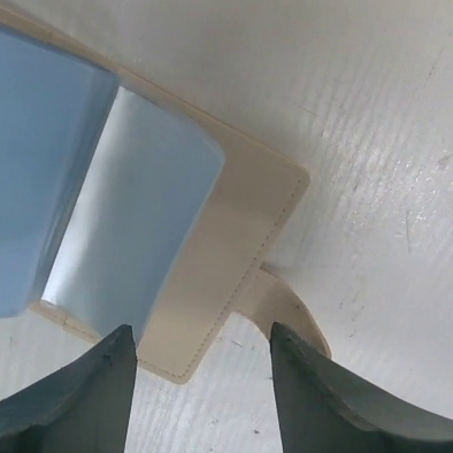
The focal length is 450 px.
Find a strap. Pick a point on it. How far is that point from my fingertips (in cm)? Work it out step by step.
Where the fingertips would meet: pixel (204, 330), depth ~ 14.9 cm
Strap: pixel (292, 315), depth ~ 17.8 cm
Ahead = object depth - fingertip depth = 17.8 - 14.9 = 2.9 cm
Right of the fingertips ~ 3.4 cm
Down from the fingertips ~ -0.2 cm
Distance = sqrt(ahead**2 + right**2 + down**2) = sqrt(2.9**2 + 3.4**2 + (-0.2)**2) = 4.5 cm
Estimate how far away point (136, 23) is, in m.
0.16
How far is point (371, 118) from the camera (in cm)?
15.6
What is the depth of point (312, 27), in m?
0.15
